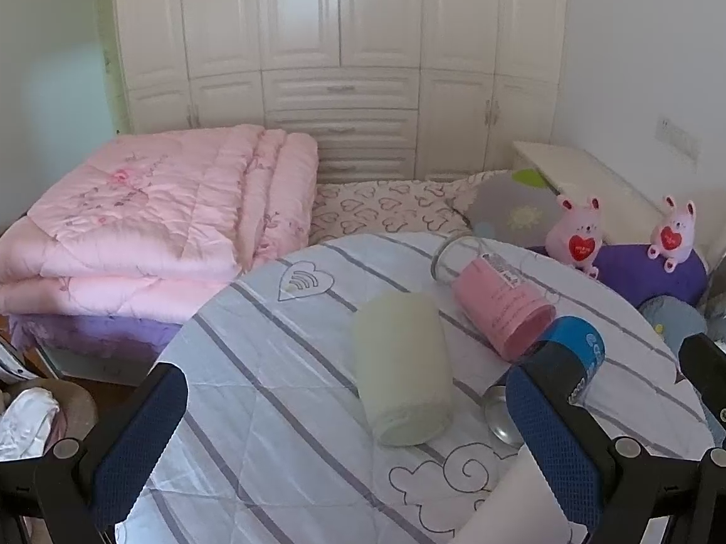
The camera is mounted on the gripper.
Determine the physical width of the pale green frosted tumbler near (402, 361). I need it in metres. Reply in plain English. The true width of the pale green frosted tumbler near (402, 361) is 0.070 metres.
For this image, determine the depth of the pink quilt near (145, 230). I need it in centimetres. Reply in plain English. Measured from the camera, the pink quilt near (145, 230) is 81.5 centimetres away.
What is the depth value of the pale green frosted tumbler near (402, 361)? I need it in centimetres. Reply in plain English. The pale green frosted tumbler near (402, 361) has a depth from the camera of 26.4 centimetres.
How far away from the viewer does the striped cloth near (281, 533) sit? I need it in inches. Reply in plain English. From where the picture was taken, the striped cloth near (281, 533) is about 8.2 inches away.
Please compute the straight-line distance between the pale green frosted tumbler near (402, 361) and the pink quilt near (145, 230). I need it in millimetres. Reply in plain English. The pink quilt near (145, 230) lies at a distance from the pale green frosted tumbler near (402, 361) of about 757 millimetres.
